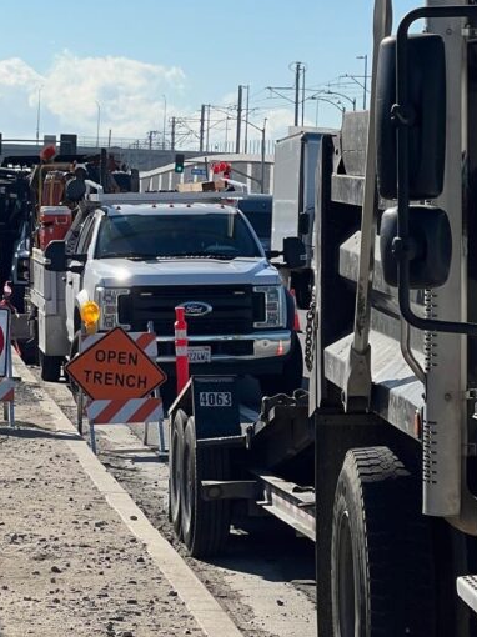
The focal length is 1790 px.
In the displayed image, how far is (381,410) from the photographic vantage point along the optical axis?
703 cm

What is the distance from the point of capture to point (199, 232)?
1833 cm

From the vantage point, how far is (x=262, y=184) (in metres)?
42.0

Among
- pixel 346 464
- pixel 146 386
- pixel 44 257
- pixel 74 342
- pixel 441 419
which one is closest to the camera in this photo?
pixel 441 419

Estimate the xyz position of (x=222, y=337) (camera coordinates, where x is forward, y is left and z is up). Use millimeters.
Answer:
(16699, 146, -180)

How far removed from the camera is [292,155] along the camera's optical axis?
803 inches

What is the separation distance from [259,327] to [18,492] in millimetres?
4188

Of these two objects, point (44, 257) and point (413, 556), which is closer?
point (413, 556)

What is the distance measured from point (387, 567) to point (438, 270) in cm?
188

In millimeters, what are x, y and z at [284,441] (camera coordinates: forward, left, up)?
(9964, -252, -681)

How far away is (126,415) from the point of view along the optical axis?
1537cm

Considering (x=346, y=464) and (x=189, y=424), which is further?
(x=189, y=424)

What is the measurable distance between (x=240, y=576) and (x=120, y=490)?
3011 mm

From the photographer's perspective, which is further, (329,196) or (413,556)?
(329,196)

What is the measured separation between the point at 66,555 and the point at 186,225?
8.01m

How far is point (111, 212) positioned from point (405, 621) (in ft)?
41.0

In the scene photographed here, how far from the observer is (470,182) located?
19.1 ft

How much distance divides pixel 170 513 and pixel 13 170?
2335 cm

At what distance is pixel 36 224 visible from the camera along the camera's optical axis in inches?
1056

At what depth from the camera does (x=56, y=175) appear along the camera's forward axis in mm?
26986

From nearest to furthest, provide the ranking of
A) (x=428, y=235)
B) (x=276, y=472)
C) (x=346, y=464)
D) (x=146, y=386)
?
(x=428, y=235) < (x=346, y=464) < (x=276, y=472) < (x=146, y=386)

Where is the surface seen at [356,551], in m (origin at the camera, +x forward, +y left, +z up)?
(6.81, -0.45, -0.88)

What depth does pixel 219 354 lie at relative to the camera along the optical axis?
1663 cm
